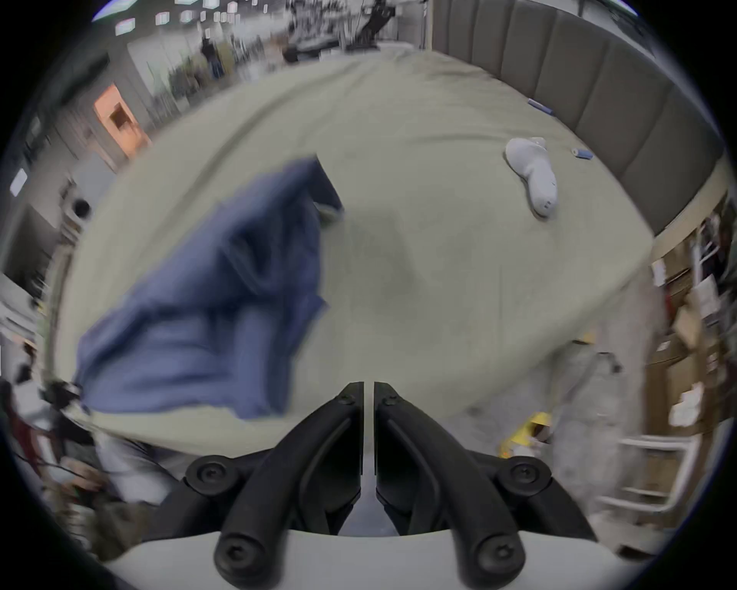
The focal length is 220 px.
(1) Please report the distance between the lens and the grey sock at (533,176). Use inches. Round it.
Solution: The grey sock at (533,176) sits about 7in away.
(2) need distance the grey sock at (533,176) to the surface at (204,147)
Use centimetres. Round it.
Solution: Estimated: 57cm.
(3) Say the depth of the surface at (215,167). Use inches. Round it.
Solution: Its depth is about 10in.
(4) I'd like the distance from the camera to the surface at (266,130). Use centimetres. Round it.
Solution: About 28cm from the camera.
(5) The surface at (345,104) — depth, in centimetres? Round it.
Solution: Looks like 29cm.
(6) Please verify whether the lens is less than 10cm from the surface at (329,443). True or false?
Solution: true
